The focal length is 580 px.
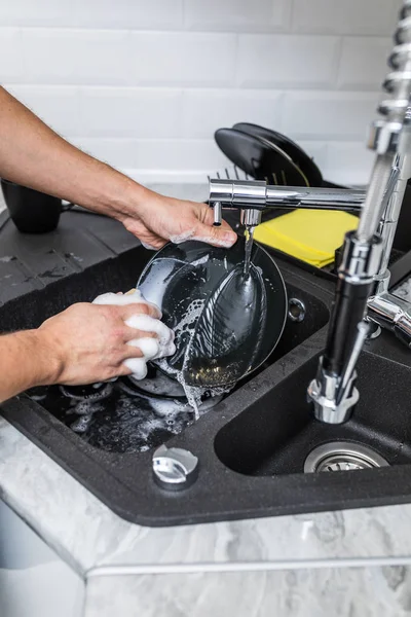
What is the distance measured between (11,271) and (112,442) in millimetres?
311

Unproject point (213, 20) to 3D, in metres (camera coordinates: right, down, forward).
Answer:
(0.01, -0.50, 1.01)

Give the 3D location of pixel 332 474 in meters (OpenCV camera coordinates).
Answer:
(0.12, 0.16, 0.55)

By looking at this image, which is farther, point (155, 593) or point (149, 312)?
point (149, 312)

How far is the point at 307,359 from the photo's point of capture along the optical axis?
0.71 metres

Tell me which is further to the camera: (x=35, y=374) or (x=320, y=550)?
(x=35, y=374)

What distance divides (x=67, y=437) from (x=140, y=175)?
0.70 meters

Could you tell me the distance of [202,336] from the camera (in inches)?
32.1

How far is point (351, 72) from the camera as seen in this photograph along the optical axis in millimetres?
1087

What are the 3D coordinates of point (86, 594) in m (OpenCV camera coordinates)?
(-0.09, 0.22, 0.45)

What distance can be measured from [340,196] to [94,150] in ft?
2.05

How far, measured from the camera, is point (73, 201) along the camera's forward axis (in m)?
0.83

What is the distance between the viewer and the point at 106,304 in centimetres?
71

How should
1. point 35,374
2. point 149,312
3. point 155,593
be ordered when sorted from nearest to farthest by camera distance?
point 155,593 < point 35,374 < point 149,312

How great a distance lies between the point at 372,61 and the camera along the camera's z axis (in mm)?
1079

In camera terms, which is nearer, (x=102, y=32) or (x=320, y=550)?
(x=320, y=550)

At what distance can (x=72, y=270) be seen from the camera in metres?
0.88

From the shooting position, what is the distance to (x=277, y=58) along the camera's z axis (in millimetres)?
1059

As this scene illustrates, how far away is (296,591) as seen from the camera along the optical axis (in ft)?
1.49

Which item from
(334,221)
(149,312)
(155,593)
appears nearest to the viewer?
(155,593)

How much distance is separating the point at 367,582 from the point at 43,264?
636mm

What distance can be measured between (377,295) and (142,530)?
40 centimetres

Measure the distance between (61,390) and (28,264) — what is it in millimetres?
209
